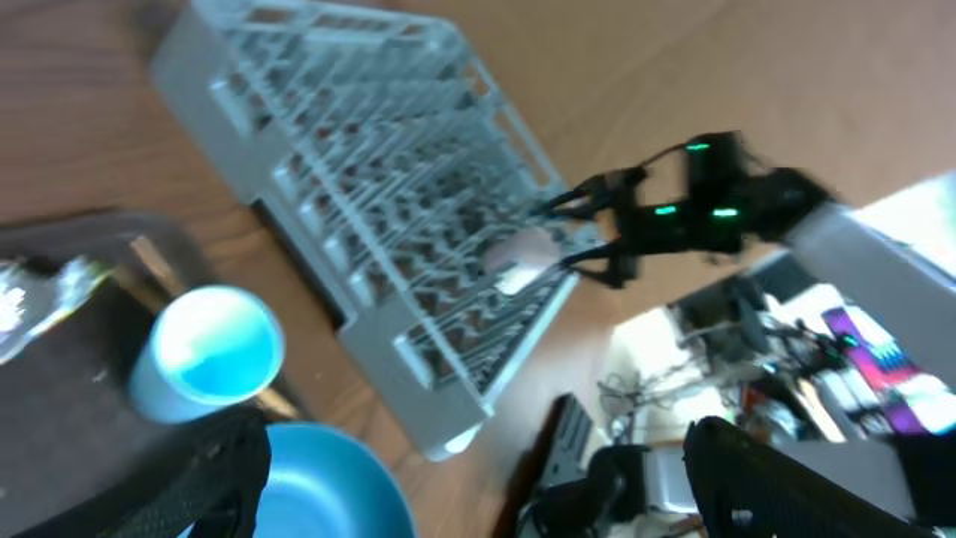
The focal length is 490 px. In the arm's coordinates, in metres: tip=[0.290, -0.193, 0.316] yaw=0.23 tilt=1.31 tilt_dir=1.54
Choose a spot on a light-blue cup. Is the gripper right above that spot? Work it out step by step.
Light-blue cup: pixel (211, 357)
Going straight down, the gripper lands: below the picture
Gap right in the picture ≈ 0.008 m
Gap up in the picture ≈ 0.149 m
Picture right, in the arm's axes = (cos(yaw), sin(yaw)) = (cos(0.23), sin(0.23)) = (0.974, 0.228)
Picture up, in the arm's axes = (-sin(yaw), cos(yaw)) = (-0.228, 0.974)
Move = gap right * picture right + gap up * picture up = 0.008 * (0.974, 0.228) + 0.149 * (-0.228, 0.974) = (-0.026, 0.147) m
Target = tip + move = (0.290, -0.193) + (-0.026, 0.147) = (0.264, -0.046) m
Distance to move = sqrt((-0.026)^2 + 0.147^2) = 0.149 m
Lined up (within 0.02 m)? 0.149 >= 0.02, so no
